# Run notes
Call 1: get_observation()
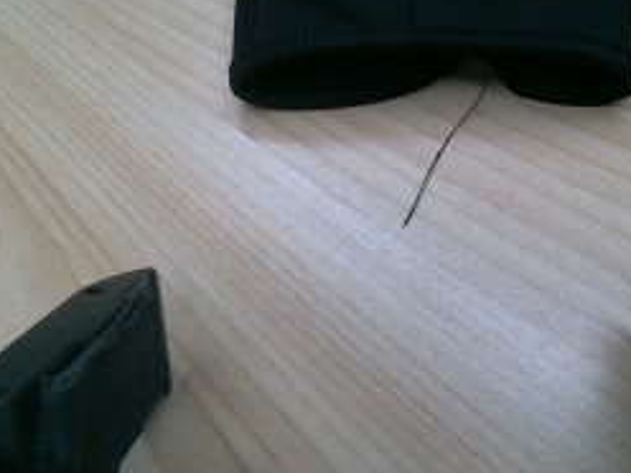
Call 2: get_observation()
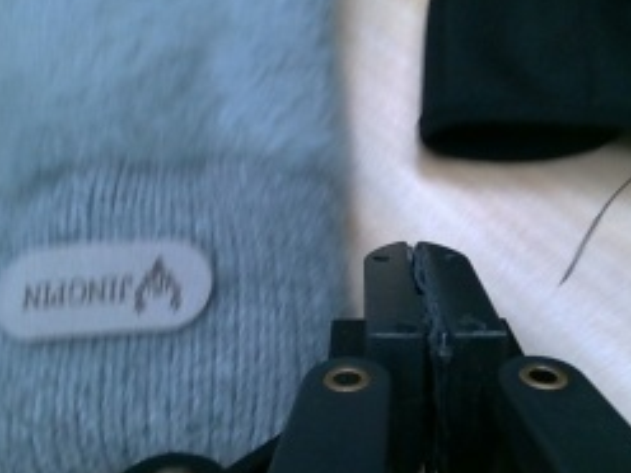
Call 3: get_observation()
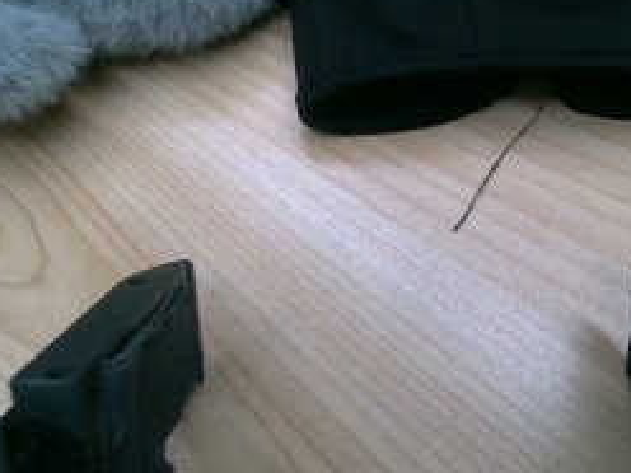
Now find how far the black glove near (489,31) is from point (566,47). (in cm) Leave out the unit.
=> 1.7
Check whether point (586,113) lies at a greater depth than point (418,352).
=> Yes
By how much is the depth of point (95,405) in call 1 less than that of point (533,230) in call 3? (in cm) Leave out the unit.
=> 4.8
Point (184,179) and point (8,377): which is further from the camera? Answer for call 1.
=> point (184,179)
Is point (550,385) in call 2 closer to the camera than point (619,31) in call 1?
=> Yes
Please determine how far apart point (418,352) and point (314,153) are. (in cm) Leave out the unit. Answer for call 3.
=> 5.2
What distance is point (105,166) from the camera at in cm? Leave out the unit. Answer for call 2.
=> 14.7
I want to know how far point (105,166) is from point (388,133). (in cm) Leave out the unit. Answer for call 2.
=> 7.4
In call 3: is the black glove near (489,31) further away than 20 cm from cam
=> No
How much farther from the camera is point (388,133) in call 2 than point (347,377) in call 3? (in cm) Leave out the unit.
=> 4.9
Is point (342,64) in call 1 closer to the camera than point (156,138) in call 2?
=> Yes
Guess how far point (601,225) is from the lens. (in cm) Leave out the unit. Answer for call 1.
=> 11.0
